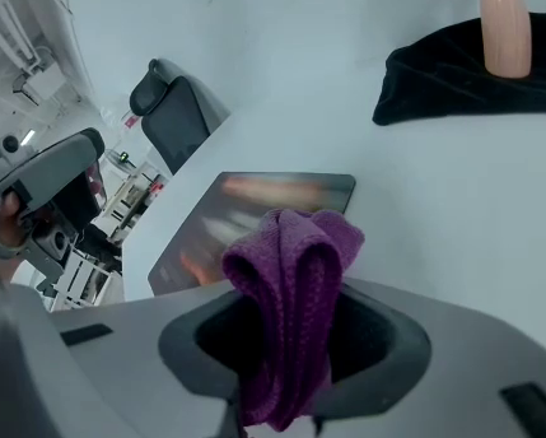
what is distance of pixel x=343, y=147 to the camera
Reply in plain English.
It's 18.6 cm away.
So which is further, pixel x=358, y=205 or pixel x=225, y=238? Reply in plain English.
The more distant is pixel x=225, y=238.
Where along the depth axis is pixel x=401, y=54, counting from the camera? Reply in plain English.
17.1 cm, roughly.
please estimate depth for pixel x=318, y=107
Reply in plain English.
It's about 26.6 cm away.
